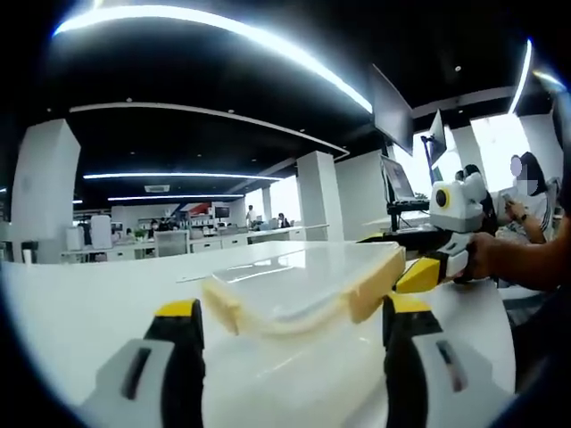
Need depth of the point at column 450, row 198 from the camera.
0.16 m.
The point at column 376, row 166 or the point at column 135, row 275: which one is farther away from the camera?
The point at column 376, row 166.
Is the gap between the camera and the point at column 299, row 128 smaller than 2 m? Yes or no?
No.
What's the camera depth reading for the point at column 255, row 318?
0.08 m.
What's the range from the camera to the point at column 329, row 75?
1.83 m.
How far from the camera would you say the point at column 347, row 139 is?
4.36 m.
